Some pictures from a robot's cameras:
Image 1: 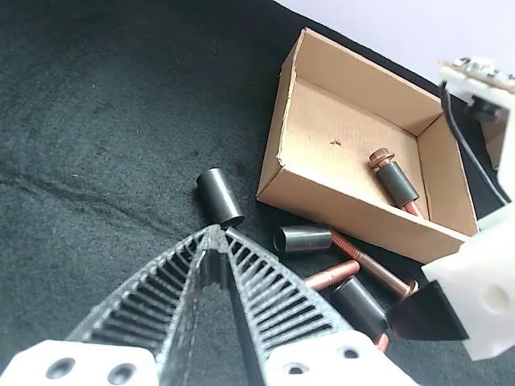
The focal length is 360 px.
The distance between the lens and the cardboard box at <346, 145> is 29.4 cm.
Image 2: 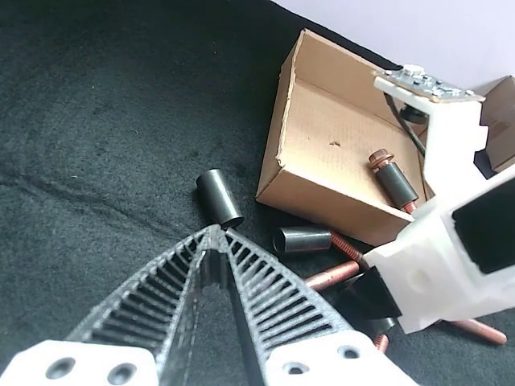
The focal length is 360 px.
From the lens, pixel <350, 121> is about 31.5 cm away.
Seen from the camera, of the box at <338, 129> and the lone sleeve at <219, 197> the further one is the box.
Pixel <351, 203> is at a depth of 21.1 cm.
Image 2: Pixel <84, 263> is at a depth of 16.6 cm.
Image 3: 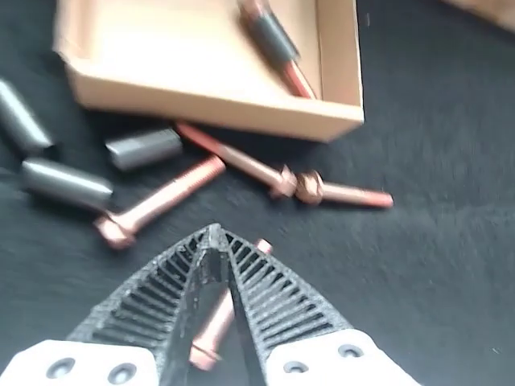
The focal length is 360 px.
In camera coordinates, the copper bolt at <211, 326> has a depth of 17.8 cm.
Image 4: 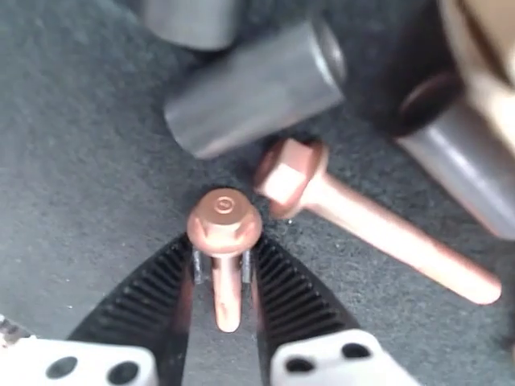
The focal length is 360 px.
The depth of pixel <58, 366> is 7.1 cm.
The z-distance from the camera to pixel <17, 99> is 9.4 cm.
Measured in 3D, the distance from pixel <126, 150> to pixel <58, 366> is 5.1 cm.
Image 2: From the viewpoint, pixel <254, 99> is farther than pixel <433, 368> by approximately 6.1 cm.
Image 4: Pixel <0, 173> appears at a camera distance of 12.3 cm.
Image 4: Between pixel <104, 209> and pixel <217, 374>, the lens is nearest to pixel <104, 209>.
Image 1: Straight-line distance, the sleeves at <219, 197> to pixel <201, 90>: 9.8 cm.
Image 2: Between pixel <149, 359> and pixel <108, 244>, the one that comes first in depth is pixel <149, 359>.
